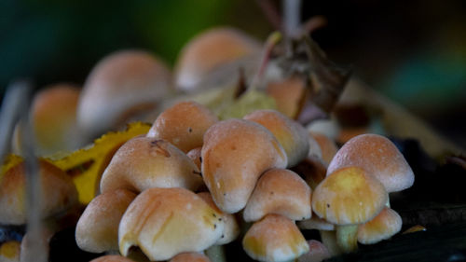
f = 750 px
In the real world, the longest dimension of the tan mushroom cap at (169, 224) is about 0.035 m.
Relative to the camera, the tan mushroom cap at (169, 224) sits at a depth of 0.253 m.
